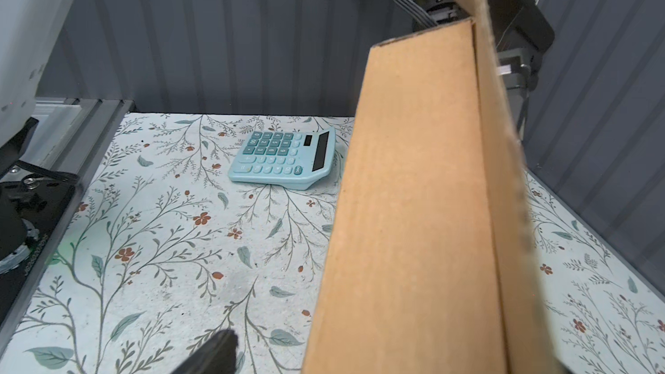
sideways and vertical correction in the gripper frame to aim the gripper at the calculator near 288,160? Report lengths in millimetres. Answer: left by 133 mm; down by 92 mm
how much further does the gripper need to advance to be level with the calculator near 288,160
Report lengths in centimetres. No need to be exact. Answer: 35 cm
